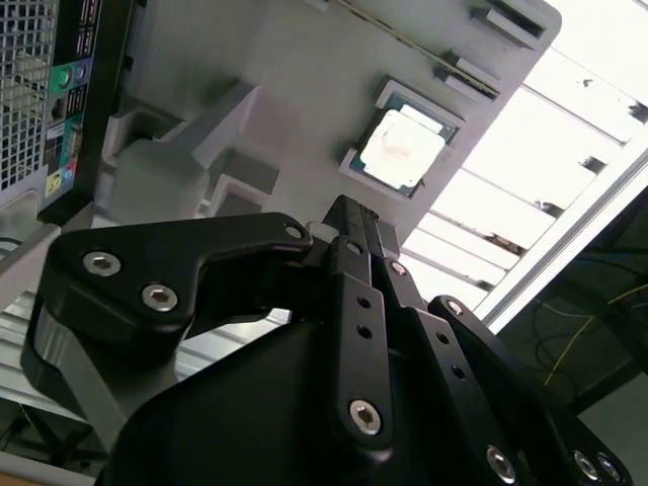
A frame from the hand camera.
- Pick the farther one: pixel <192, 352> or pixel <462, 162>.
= pixel <192, 352>
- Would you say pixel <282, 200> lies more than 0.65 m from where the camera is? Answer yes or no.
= no
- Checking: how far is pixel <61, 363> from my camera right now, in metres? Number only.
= 0.076
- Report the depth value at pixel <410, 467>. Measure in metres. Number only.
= 0.067
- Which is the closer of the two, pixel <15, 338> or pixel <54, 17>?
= pixel <54, 17>
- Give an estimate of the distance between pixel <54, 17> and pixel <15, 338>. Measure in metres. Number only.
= 0.320
